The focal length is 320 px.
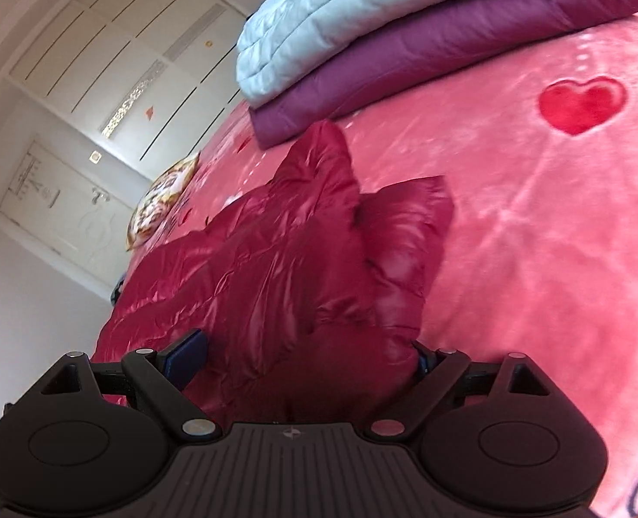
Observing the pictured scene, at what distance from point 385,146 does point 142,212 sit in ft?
3.240

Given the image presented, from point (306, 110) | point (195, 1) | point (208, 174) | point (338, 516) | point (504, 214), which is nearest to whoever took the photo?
point (338, 516)

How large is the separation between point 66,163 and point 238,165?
8.678 ft

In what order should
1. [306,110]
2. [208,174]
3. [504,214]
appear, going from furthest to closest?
[208,174] > [306,110] > [504,214]

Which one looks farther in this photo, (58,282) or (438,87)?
(58,282)

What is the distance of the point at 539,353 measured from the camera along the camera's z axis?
0.102 m

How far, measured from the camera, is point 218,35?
217.4cm

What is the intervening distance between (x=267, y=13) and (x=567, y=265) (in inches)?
17.21

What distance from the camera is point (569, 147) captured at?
130 mm

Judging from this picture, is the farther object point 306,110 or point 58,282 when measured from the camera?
point 58,282

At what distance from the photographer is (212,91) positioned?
7.522ft

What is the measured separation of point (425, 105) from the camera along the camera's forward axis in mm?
248

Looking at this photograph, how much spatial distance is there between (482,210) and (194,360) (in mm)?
160

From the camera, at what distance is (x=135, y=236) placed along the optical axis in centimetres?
97.6

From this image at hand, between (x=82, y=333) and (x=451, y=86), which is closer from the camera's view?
(x=451, y=86)

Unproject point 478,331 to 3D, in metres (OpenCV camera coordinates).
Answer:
(0.071, 0.031, 0.127)

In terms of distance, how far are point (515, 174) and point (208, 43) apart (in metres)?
2.869

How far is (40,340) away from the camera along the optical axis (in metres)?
1.908

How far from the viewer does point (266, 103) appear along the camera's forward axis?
1.237 ft

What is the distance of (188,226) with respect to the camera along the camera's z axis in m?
0.679

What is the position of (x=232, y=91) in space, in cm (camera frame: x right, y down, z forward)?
(-70.6, -141.0, 236.6)

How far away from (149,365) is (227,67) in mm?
2850

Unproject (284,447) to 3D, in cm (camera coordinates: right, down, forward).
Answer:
(-0.6, 3.5, 5.2)
